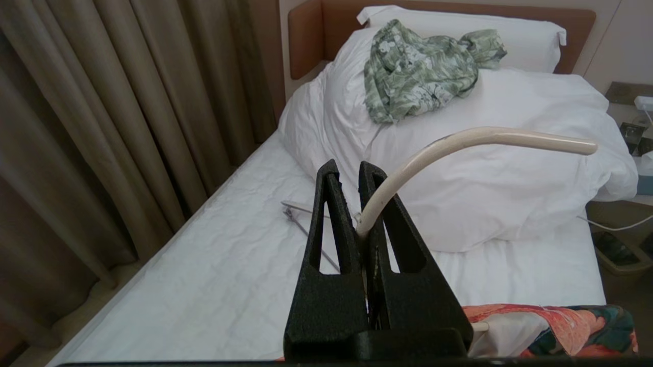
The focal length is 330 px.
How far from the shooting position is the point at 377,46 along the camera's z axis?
98.3 cm

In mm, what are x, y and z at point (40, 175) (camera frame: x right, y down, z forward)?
(-1177, -37, 1329)

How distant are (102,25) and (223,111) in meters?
0.724

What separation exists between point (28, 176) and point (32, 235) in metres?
0.272

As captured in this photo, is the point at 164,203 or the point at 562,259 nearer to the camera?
the point at 562,259

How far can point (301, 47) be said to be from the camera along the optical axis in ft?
4.809

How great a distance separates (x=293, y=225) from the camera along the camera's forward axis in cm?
106.7

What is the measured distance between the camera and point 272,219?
1.084m

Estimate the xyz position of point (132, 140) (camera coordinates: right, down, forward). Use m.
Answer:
(-0.890, -0.200, 1.489)

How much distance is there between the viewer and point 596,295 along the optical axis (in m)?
0.845

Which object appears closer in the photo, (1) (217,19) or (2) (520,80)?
(2) (520,80)

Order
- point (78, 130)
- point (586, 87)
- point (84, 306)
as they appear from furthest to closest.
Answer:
point (84, 306), point (78, 130), point (586, 87)

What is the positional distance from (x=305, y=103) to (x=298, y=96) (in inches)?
2.73

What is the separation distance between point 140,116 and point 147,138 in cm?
10.4

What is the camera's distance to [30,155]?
1.290 metres

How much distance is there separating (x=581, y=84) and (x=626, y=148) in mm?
252

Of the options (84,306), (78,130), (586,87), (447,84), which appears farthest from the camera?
(84,306)

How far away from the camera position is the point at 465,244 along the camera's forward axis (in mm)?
948

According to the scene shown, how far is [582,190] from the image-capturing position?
91.2 centimetres

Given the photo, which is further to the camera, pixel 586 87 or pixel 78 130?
pixel 78 130

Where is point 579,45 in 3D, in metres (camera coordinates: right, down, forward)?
(1.031, -0.572, 1.339)

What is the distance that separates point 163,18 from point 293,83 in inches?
26.80

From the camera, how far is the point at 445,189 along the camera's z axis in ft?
2.927
